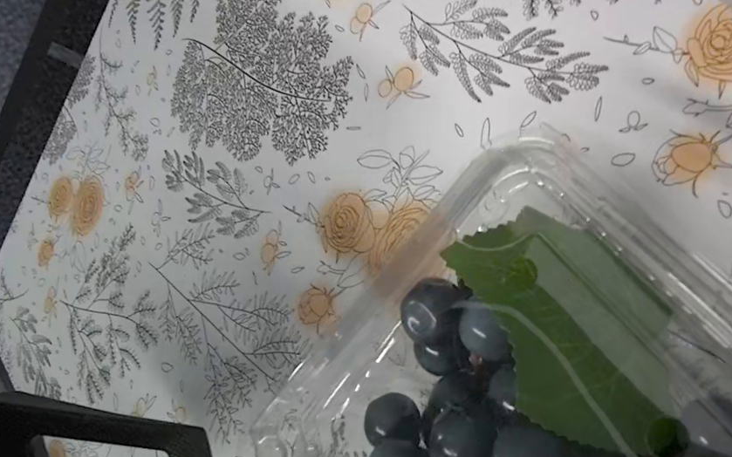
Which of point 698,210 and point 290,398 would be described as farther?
point 290,398

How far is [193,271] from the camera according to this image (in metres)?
0.350

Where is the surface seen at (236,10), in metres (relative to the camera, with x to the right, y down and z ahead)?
(-0.070, -0.116, 0.378)

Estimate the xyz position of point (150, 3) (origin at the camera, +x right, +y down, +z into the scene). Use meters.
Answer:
(-0.138, -0.138, 0.447)

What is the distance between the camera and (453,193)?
244 millimetres

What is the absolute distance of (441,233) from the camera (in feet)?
0.798

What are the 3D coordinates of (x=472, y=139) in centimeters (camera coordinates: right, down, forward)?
(4.6, -3.4, 24.4)

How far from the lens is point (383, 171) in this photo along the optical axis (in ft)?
0.896

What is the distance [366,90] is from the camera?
0.958ft

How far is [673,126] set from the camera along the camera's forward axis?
7.46 inches

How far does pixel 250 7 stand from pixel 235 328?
0.173 metres

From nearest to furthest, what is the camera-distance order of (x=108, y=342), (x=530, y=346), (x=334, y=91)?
(x=530, y=346), (x=334, y=91), (x=108, y=342)

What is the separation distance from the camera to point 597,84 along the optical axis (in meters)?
0.212

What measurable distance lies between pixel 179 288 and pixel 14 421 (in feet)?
0.451

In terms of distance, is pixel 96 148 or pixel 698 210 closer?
pixel 698 210

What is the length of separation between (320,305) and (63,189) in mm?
277

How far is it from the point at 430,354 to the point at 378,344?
8.1cm

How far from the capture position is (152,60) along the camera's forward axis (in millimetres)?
429

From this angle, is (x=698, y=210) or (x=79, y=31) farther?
(x=79, y=31)

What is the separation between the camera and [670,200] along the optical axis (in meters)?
0.184

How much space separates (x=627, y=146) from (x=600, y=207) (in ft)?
0.072

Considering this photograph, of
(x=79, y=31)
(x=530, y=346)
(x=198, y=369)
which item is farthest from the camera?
(x=79, y=31)

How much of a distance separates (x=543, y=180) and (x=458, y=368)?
86 millimetres
